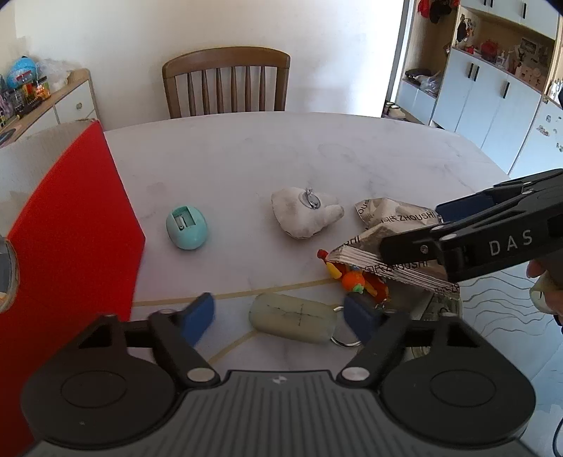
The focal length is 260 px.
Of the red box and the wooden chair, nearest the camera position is the red box.
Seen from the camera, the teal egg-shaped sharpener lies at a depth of 7 inches.
